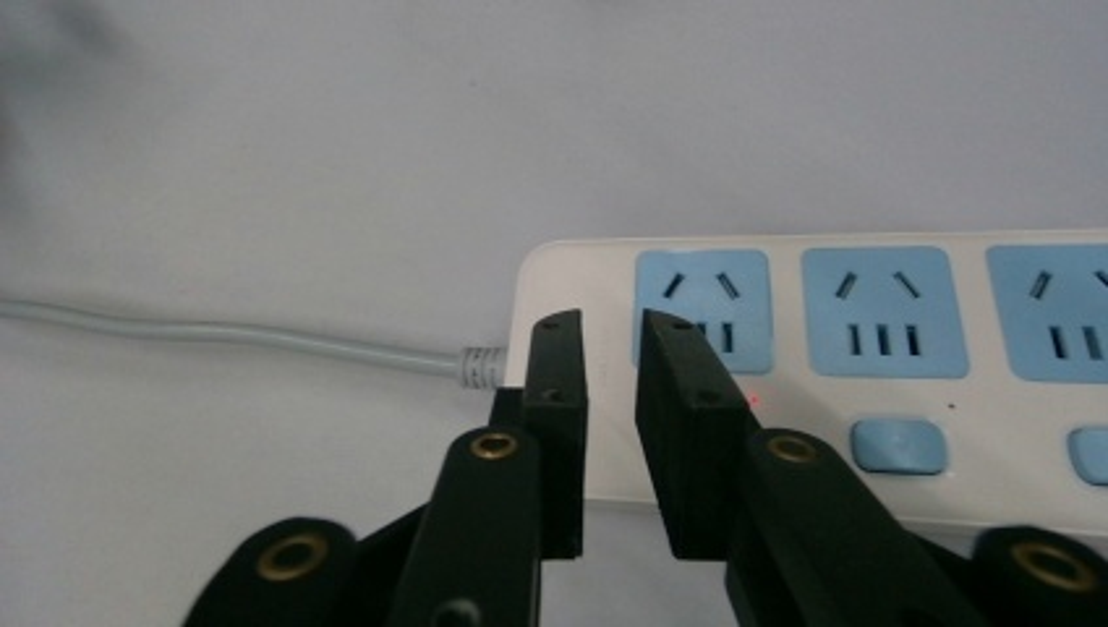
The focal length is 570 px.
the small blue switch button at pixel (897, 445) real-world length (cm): 1.8
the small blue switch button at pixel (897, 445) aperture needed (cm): 1.2
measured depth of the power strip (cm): 12.9
